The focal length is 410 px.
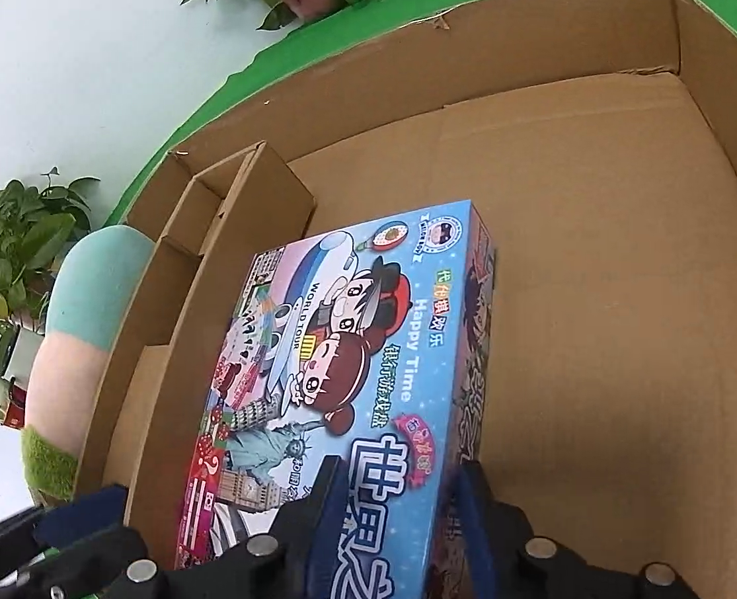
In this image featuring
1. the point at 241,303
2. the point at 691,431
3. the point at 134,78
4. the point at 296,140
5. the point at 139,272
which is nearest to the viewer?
the point at 691,431

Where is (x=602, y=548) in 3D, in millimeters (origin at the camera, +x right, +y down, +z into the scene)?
(72, 75, 92)

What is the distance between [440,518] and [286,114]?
0.310m

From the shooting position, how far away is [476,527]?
0.258ft

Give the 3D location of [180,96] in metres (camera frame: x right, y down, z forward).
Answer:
(-0.462, -0.514, 0.836)

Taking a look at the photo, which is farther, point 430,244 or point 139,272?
point 139,272

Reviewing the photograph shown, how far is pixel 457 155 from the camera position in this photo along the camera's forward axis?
0.229 meters

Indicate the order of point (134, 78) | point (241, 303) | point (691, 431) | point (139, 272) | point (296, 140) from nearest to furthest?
point (691, 431) < point (241, 303) < point (139, 272) < point (296, 140) < point (134, 78)

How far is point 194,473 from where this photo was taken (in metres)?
0.158

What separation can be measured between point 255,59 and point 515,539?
43.32 inches

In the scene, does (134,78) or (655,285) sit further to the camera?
(134,78)

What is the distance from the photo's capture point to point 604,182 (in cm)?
16.5

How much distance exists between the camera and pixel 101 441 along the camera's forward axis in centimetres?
18.9

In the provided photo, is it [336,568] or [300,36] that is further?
[300,36]

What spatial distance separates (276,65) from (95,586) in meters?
0.834

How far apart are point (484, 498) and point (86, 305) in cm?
24.2

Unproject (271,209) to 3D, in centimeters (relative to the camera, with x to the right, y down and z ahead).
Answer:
(-5.7, -5.4, 23.0)

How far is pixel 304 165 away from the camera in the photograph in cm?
32.8

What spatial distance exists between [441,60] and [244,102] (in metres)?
0.163

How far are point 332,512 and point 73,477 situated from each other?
0.195 meters

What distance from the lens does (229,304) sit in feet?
0.650

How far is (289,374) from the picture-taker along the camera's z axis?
0.497 ft

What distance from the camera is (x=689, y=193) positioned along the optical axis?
0.137 metres
